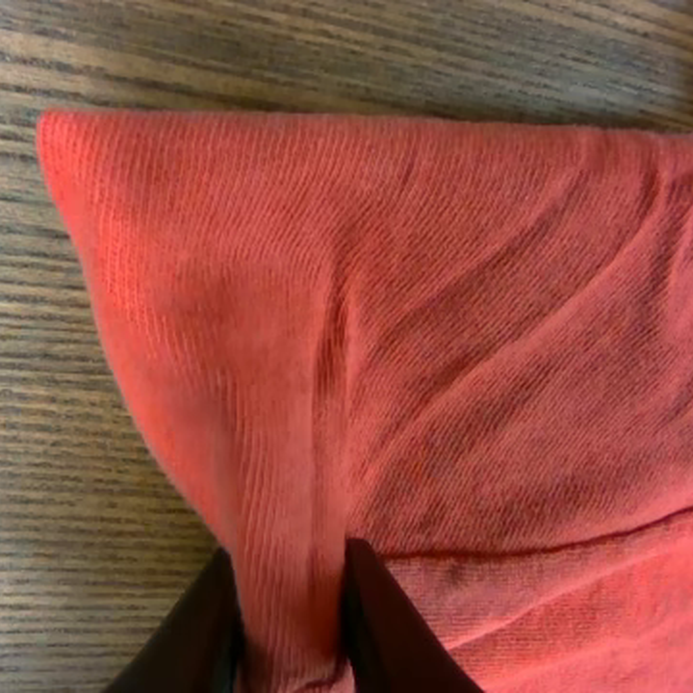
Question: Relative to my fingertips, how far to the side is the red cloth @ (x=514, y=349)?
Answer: right: 33 millimetres

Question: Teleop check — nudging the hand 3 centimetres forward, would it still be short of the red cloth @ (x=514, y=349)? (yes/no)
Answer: no

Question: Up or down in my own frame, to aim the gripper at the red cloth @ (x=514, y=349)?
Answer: up

